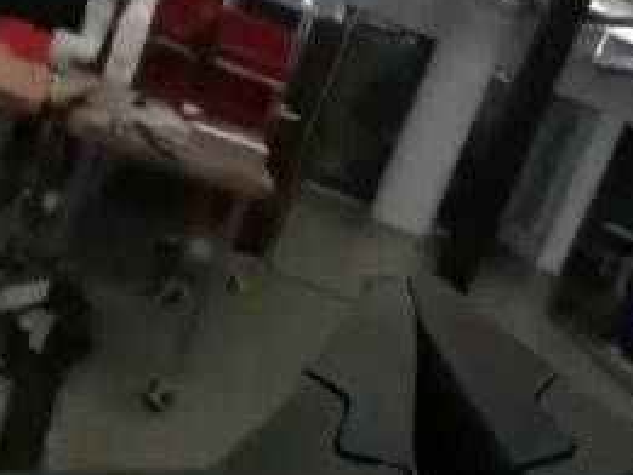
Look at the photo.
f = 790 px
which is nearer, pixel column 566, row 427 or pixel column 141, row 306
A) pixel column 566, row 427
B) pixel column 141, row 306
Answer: A
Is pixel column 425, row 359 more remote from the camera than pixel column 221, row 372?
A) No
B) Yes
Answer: A
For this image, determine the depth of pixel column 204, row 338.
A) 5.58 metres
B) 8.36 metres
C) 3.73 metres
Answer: C
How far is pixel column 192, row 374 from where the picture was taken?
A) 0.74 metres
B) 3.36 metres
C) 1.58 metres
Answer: B
